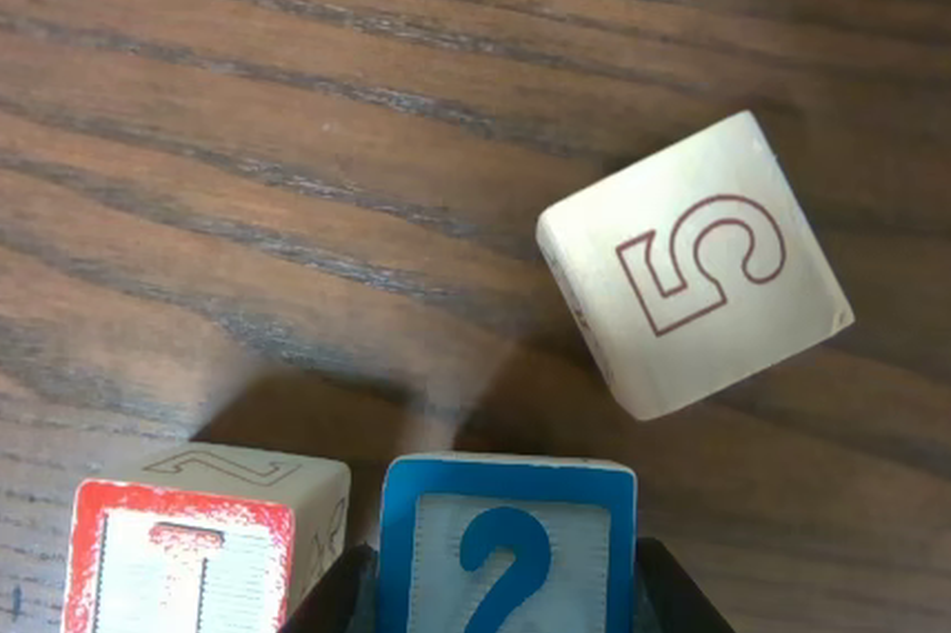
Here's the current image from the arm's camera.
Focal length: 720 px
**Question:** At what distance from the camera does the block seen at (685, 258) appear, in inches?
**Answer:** 3.5 in

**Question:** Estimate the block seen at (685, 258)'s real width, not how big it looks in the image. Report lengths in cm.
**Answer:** 3.0 cm

